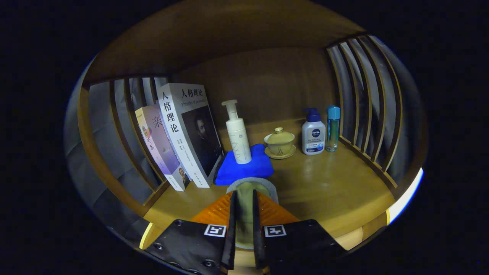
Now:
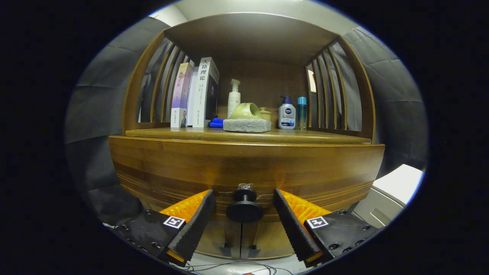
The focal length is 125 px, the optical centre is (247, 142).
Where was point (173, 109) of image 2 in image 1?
[166, 175]
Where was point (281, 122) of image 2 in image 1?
[306, 148]
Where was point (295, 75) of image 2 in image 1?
[314, 62]
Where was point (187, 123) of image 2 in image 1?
[191, 180]
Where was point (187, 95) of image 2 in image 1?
[172, 152]
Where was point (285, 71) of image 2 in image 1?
[298, 59]
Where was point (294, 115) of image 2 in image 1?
[324, 136]
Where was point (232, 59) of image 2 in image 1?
[213, 57]
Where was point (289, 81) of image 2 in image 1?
[309, 75]
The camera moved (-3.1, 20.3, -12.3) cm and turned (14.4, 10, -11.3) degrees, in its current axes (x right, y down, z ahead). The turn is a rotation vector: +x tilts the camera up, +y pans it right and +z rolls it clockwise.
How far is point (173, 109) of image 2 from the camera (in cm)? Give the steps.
In image 1: (166, 175)
Lens distortion: too large to triangulate
Estimated depth ≈ 29.7 cm
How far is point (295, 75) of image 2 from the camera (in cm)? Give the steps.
In image 1: (314, 62)
Lens distortion: too large to triangulate
Estimated depth ≈ 47.9 cm
